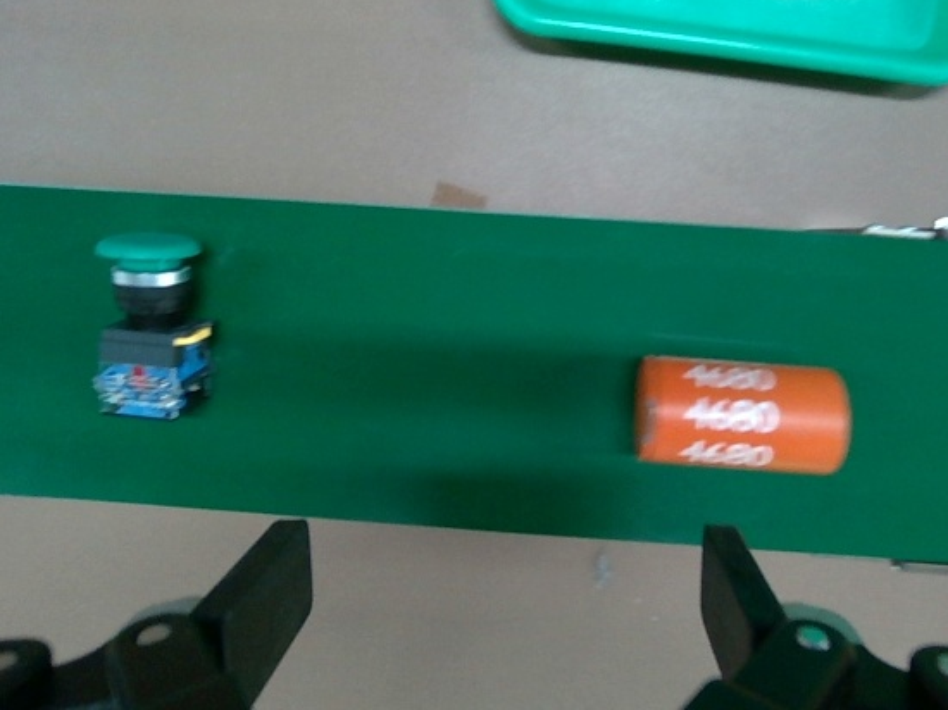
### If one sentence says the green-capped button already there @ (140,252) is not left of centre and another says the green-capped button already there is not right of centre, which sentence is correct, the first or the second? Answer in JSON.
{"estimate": "the second"}

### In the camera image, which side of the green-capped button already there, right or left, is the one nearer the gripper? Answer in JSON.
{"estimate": "right"}

